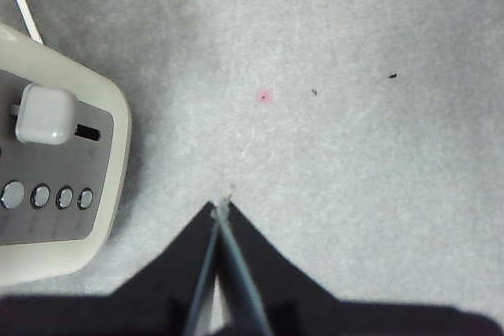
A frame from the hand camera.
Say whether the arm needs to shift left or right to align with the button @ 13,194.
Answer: left
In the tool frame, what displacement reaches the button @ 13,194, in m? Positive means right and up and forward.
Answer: -0.107, -0.043, 0.084
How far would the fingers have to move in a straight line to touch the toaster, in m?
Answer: 0.141
